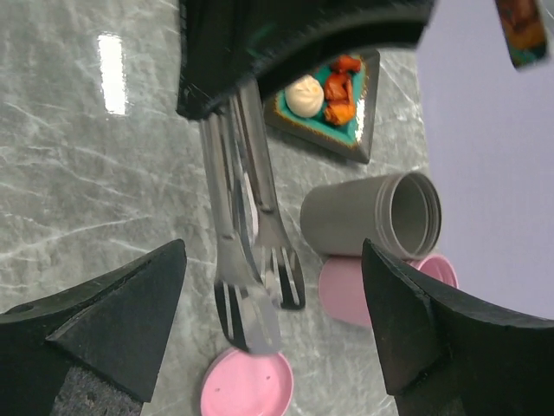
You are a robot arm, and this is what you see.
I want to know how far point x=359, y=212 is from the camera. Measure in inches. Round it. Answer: About 16 inches.
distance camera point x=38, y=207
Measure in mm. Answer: About 314 millimeters.
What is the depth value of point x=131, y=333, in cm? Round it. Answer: About 10 centimeters.
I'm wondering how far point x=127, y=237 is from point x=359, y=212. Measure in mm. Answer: About 259 millimeters.
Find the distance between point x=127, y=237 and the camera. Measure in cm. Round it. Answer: About 36 centimeters.
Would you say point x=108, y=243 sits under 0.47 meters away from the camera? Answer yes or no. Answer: Yes.
